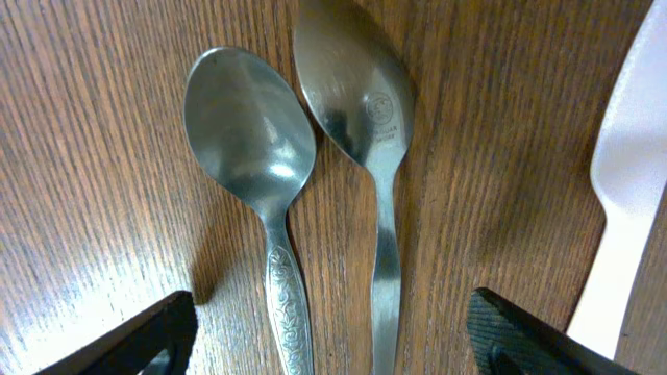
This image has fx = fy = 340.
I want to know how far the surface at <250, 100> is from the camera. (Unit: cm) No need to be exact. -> Estimated at 8cm.
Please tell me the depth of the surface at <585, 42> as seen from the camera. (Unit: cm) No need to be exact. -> 9cm.
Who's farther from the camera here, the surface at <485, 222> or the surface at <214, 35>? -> The more distant is the surface at <485, 222>.
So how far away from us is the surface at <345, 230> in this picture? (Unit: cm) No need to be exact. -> 10cm, roughly.
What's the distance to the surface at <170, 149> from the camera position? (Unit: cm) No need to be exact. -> The depth is 9cm.
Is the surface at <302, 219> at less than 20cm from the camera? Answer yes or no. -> Yes.
